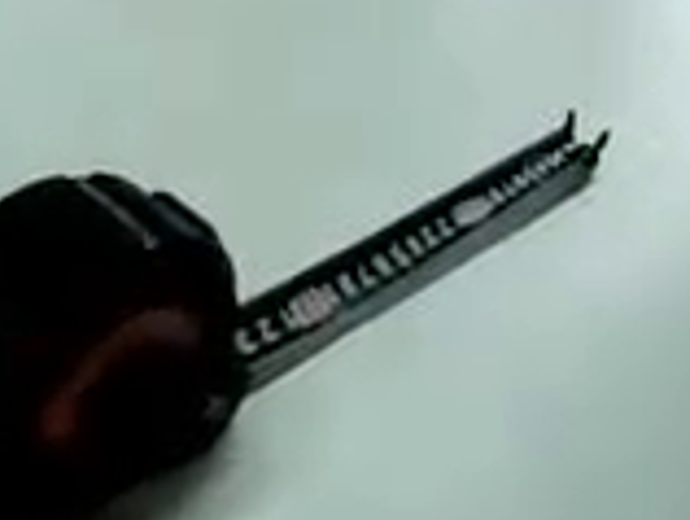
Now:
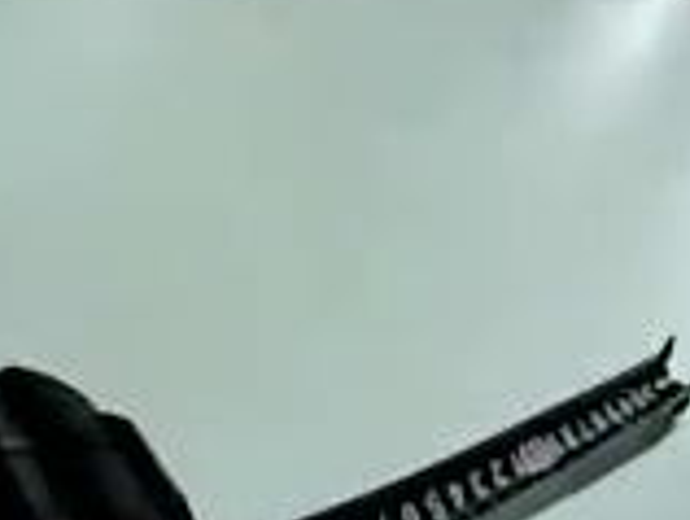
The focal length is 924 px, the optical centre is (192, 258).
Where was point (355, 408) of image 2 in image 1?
[327, 205]
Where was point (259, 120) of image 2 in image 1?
[207, 14]
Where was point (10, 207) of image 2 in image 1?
[33, 119]
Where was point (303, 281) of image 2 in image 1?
[269, 126]
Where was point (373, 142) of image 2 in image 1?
[304, 12]
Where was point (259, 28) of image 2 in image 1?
out of view
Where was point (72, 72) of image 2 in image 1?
[47, 10]
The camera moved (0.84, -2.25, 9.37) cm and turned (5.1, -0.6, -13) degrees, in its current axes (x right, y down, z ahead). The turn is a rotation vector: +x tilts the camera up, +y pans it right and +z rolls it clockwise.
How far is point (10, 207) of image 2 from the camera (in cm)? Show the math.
In image 1: (33, 119)
Lens distortion: small
Without the rotation = (33, 119) rotated by (-5.1, 0.6, 13) degrees = (70, 171)
Disparity in x = 70 − 10 = 60 px
Pixels from centre = 70 − 192 = -122 px
Depth = (focal length × move right − pixels from centre × move ahead) / disparity = (924 × 0.84 − (-122) × 9.37) / 60 = (776.16 − (-1143.14)) / 60 = 1919.3 / 60 = 32.0 cm
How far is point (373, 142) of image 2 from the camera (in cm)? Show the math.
In image 1: (304, 12)
Lens distortion: too large to triangulate
Estimated depth ≈ 45.9 cm
